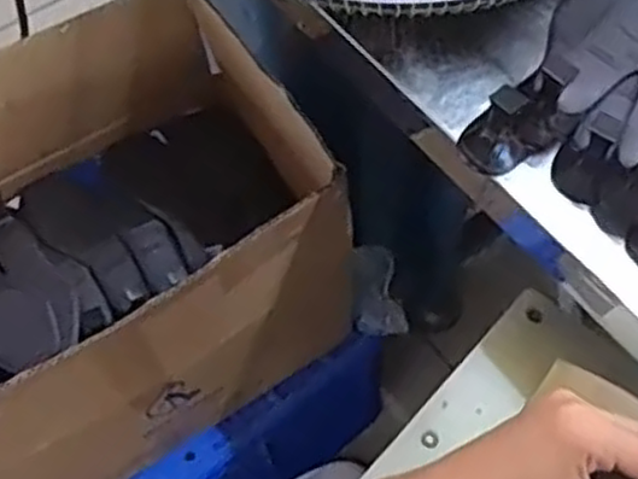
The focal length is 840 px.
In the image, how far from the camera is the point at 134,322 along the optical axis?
2.268ft

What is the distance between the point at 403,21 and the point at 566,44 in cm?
12.2

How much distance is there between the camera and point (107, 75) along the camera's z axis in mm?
896

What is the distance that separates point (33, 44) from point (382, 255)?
44.9 centimetres

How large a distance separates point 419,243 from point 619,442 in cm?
74.9

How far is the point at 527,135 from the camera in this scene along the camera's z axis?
22.68 inches

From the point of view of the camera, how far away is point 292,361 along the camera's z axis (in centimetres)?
99.8

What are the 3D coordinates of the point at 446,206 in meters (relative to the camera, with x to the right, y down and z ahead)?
(0.169, -0.043, 1.112)

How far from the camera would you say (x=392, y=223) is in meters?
1.088

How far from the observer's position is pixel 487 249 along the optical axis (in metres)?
1.240

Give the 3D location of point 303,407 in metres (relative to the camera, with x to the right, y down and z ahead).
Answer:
(-0.019, 0.208, 1.055)

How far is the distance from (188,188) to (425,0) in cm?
53.2

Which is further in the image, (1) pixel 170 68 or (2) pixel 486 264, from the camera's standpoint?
(2) pixel 486 264

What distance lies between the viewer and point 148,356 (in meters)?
0.752

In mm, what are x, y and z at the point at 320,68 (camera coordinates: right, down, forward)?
(1, -201, 988)

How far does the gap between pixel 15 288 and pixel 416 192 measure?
494mm

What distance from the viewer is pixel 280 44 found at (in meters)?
0.991

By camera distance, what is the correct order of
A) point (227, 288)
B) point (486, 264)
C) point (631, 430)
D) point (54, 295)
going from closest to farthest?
1. point (631, 430)
2. point (227, 288)
3. point (54, 295)
4. point (486, 264)

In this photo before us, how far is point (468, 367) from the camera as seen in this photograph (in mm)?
621

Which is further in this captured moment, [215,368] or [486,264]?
[486,264]

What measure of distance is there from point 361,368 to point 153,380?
1.146 ft

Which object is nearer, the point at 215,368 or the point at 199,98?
the point at 215,368

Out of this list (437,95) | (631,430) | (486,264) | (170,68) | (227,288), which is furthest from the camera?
(486,264)
